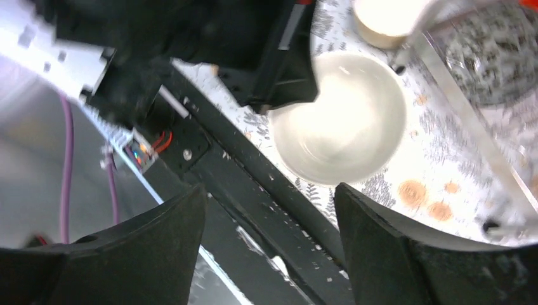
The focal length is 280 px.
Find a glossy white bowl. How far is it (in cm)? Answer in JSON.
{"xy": [339, 117], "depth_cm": 27.4}
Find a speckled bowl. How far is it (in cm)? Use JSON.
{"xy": [495, 57], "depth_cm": 35.0}
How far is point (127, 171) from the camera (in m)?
0.440
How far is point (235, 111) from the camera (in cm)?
44.4
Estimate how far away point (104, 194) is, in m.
0.434
